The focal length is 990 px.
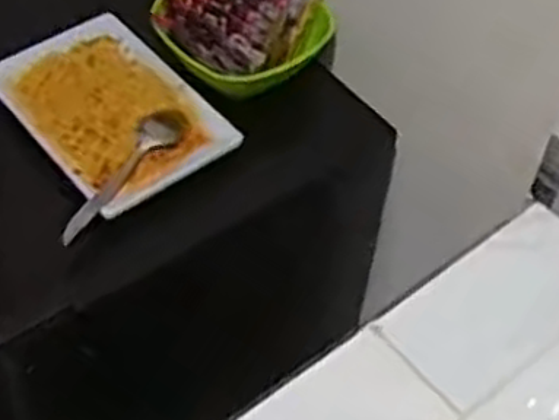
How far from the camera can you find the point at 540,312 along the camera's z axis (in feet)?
2.47

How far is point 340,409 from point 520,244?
8.28 inches

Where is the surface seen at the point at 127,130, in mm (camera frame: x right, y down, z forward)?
(-134, -70, 863)

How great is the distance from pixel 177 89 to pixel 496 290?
1.099ft

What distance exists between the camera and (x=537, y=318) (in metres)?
0.75

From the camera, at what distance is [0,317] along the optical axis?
756 millimetres

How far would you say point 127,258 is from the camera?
0.79 m

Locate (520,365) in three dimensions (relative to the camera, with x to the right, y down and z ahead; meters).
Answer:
(0.169, 0.108, 0.724)

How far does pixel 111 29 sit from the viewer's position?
0.94 m

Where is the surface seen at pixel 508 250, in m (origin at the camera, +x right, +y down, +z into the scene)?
(0.178, 0.030, 0.792)

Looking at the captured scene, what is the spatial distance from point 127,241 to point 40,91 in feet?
0.59

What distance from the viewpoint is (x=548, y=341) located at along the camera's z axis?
73.7 centimetres

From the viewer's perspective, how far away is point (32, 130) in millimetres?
845

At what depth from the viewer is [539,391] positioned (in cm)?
71.1

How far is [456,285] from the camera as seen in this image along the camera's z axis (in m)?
0.77

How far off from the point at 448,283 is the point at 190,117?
0.27 meters

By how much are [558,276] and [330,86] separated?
0.795ft
